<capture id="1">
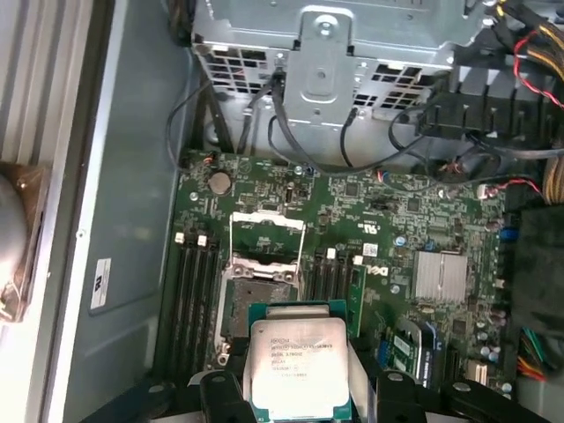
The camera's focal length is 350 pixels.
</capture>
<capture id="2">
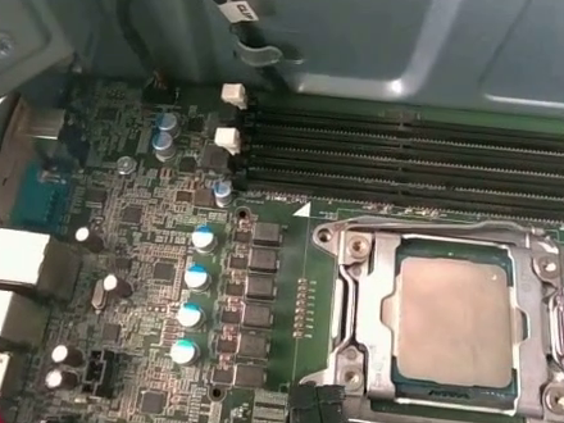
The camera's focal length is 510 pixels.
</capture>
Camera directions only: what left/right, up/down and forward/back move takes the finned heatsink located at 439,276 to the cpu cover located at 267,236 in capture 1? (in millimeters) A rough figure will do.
left 153, then up 34, then forward 15
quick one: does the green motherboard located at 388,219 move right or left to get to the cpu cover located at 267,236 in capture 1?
left
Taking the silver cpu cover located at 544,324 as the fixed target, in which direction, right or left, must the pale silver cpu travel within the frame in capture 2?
right
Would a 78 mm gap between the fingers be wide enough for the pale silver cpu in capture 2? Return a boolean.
True
